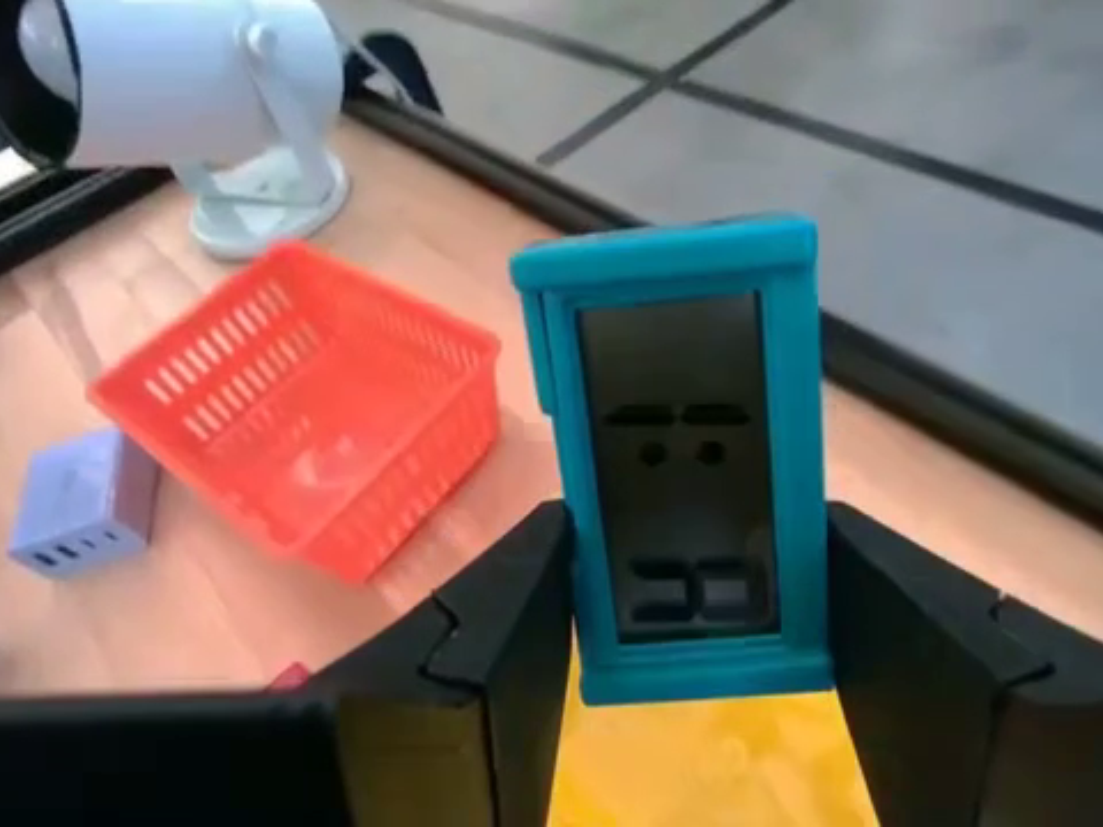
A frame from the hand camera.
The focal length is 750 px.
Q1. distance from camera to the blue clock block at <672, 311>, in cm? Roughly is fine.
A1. about 9 cm

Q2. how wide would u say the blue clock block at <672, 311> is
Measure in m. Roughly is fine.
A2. about 0.03 m

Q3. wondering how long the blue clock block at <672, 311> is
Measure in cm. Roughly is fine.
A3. about 6 cm

